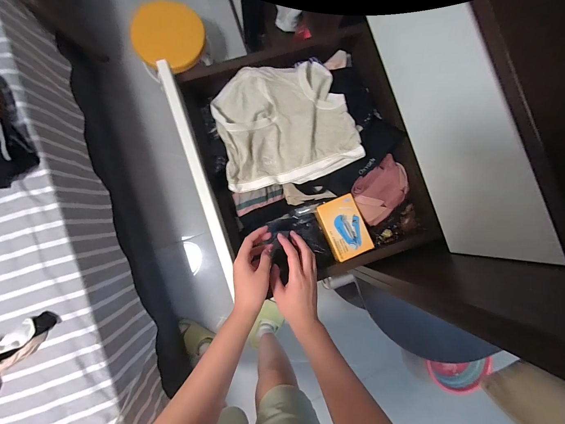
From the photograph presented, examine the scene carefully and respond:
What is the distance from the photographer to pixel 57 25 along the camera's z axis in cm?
90.7

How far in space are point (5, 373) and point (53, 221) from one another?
35.0 centimetres

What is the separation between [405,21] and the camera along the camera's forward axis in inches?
16.49

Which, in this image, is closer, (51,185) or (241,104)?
(241,104)

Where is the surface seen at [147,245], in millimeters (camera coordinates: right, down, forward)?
(-532, 132, 1082)

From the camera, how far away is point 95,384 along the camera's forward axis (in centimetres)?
64.3

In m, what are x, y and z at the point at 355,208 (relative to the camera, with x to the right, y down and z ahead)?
(0.140, -0.007, 0.524)

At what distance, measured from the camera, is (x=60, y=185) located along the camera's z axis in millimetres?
695

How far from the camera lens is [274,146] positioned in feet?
1.71

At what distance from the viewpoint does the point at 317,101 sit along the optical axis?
19.60 inches

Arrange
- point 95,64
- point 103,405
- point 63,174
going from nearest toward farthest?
point 103,405, point 63,174, point 95,64

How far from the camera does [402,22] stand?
0.42 m

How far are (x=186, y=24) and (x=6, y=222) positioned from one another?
0.79 m

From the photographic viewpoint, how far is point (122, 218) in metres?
1.03

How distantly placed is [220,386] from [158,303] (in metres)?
0.81

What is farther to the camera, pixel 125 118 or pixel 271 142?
pixel 125 118

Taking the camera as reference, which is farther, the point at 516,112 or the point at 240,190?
the point at 240,190

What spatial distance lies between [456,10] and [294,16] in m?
0.82

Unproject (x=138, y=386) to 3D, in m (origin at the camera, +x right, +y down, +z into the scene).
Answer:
(-0.384, 0.466, 0.730)

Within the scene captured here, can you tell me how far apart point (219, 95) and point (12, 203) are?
569 millimetres

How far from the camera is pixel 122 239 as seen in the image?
3.263 feet

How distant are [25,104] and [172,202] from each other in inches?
23.30

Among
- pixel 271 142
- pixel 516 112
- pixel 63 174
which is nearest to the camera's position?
pixel 516 112
